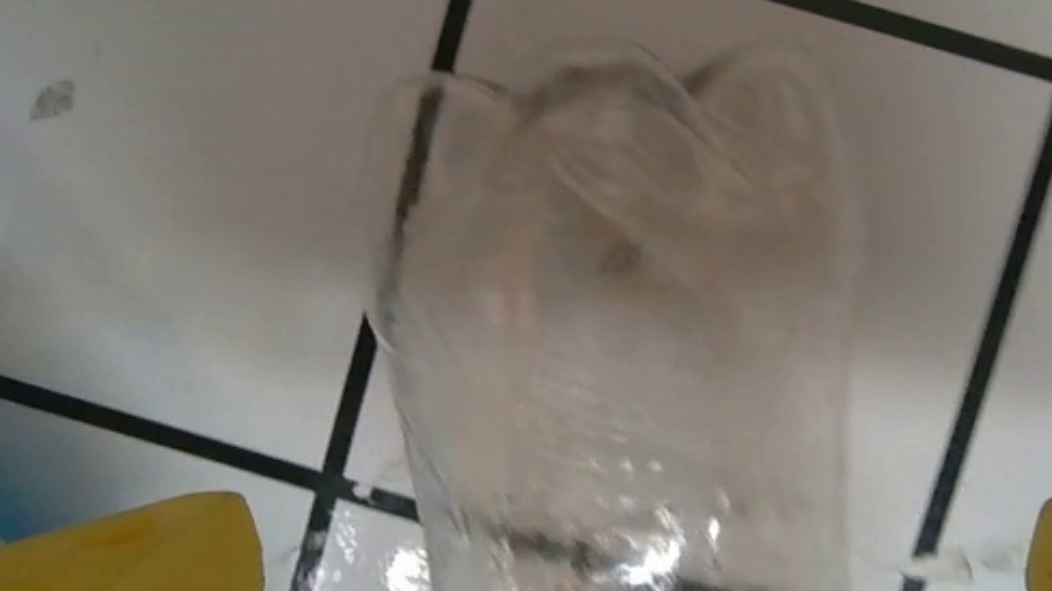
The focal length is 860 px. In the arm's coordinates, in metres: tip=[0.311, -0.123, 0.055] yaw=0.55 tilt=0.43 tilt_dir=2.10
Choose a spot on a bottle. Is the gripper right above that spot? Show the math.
Bottle: at (615, 266)
Going straight down, the gripper lands at: (639, 424)
Offset right in the image ≈ -0.004 m
Offset up in the image ≈ 0.027 m
Image right, in the arm's axes = (cos(yaw), sin(yaw)) = (cos(0.55), sin(0.55)) = (0.853, 0.523)
Image up, in the arm's axes = (-sin(yaw), cos(yaw)) = (-0.523, 0.853)
Move = offset right × image right + offset up × image up = -0.004 × (0.853, 0.523) + 0.027 × (-0.523, 0.853) = (-0.018, 0.021) m
Goal = tip + move = (0.311, -0.123) + (-0.018, 0.021) = (0.293, -0.102) m
Length of the move = √((-0.018)² + 0.021²) = 0.028 m
Lined up (within 0.02 m)? 0.028 ≥ 0.02, so no
